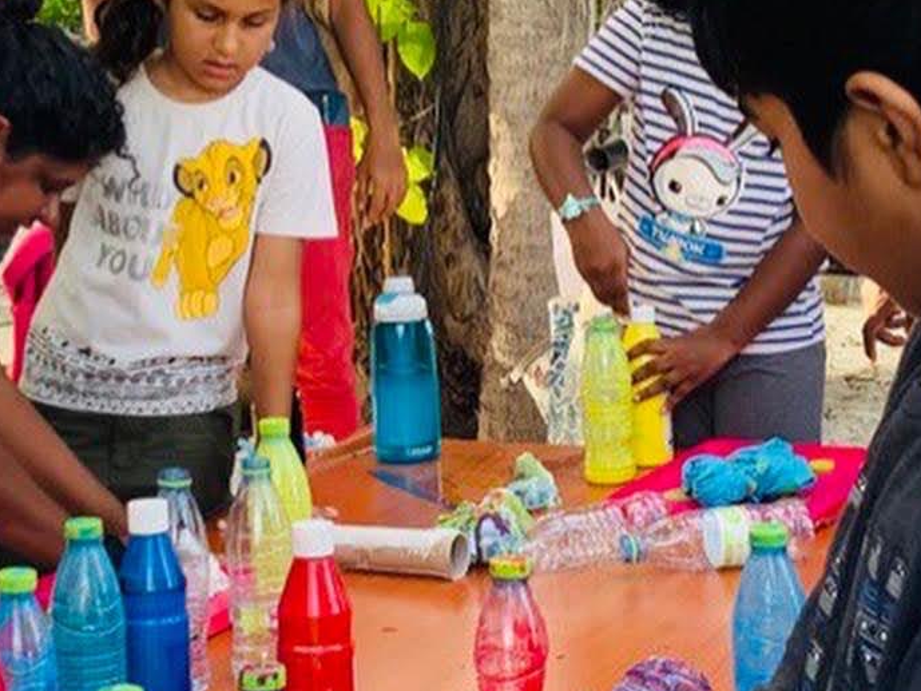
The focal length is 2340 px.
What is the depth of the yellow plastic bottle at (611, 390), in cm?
394.1
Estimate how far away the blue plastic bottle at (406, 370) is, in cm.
408.6
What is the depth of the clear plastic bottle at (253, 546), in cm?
323.2
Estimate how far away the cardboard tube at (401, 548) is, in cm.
333.8
